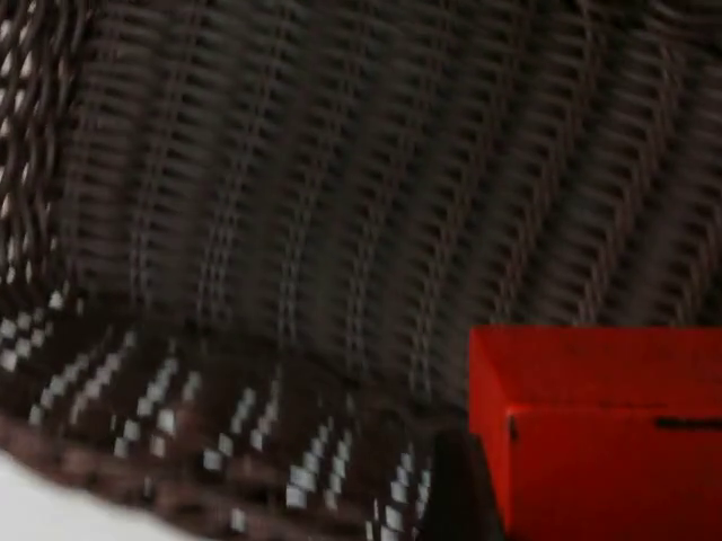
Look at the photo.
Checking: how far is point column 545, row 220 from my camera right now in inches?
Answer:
Around 8 in
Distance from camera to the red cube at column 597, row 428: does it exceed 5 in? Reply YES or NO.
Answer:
NO
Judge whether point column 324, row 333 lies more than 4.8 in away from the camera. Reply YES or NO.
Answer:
YES
